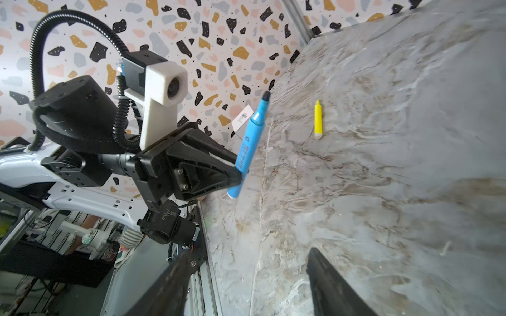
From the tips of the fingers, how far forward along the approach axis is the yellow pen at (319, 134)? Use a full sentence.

Along the gripper's pointing direction, the yellow pen lies ahead of the fingertips by 11.7 inches.

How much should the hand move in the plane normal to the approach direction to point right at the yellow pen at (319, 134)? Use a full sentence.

To line the gripper up with the yellow pen at (319, 134) in its own frame, it should move 5.7 inches right and 1.6 inches down.

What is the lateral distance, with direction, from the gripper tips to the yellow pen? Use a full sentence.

The left/right gap between the gripper fingers and the yellow pen measures 5.7 inches right.

